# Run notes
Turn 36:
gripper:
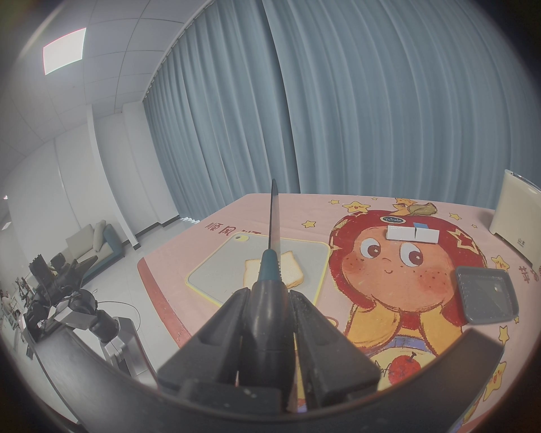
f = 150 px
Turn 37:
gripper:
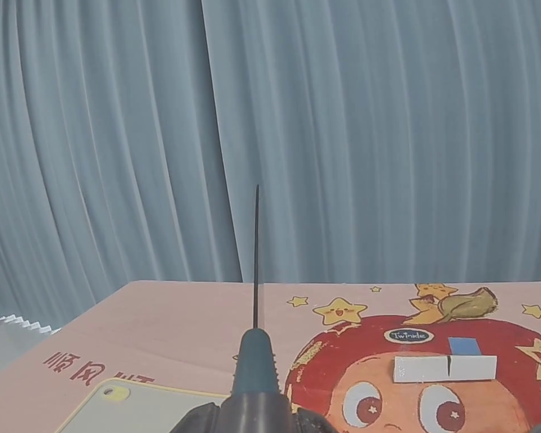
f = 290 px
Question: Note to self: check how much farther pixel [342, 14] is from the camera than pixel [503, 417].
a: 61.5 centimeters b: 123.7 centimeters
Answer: a: 61.5 centimeters

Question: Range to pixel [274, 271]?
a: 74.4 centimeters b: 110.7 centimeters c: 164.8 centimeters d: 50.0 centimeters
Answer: b: 110.7 centimeters

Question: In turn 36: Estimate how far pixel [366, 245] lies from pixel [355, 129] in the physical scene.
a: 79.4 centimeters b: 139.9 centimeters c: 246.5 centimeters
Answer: a: 79.4 centimeters

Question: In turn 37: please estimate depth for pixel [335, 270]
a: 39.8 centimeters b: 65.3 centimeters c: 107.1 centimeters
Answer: c: 107.1 centimeters

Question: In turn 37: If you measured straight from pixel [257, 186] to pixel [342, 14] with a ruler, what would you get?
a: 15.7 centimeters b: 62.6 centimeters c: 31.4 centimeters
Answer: b: 62.6 centimeters

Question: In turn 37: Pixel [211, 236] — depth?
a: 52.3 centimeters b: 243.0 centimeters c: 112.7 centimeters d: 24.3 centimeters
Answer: c: 112.7 centimeters

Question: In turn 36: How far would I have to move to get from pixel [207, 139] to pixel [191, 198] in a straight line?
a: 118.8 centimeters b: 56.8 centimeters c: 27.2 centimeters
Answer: a: 118.8 centimeters

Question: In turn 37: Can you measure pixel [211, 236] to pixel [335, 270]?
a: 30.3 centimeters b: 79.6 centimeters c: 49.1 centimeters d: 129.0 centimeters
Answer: c: 49.1 centimeters

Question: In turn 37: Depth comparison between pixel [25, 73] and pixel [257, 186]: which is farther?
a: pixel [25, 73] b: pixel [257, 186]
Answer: a: pixel [25, 73]

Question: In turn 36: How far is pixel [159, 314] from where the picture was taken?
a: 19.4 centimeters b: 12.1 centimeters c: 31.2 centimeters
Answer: a: 19.4 centimeters

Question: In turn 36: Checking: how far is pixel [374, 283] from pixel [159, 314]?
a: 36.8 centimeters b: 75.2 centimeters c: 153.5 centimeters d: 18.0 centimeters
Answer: a: 36.8 centimeters

